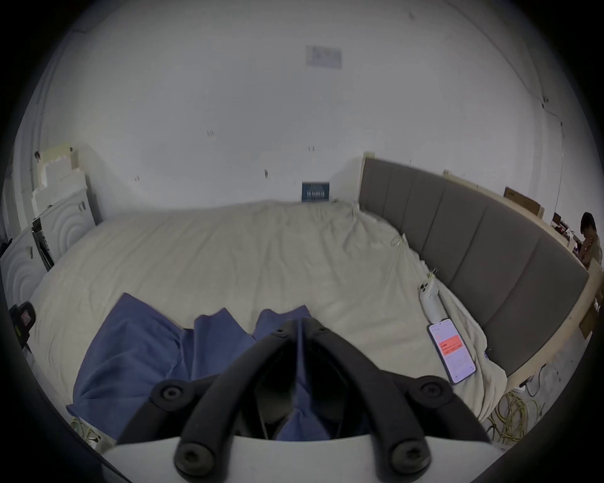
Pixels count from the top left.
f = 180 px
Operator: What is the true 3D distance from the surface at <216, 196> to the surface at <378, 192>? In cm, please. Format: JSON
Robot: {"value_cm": 95.9}
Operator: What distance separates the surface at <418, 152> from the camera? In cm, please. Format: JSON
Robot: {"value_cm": 103.7}
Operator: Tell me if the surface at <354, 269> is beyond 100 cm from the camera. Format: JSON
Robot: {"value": false}
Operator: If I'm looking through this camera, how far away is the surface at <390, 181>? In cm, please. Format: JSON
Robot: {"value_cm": 69.6}
